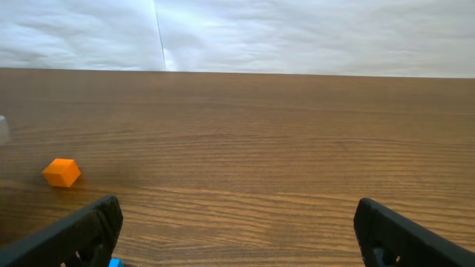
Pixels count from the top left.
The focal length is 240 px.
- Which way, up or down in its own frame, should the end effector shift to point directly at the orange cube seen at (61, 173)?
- Down.
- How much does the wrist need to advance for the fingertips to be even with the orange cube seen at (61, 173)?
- 6.7 in.
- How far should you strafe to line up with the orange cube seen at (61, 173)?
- Left 8.9 in.
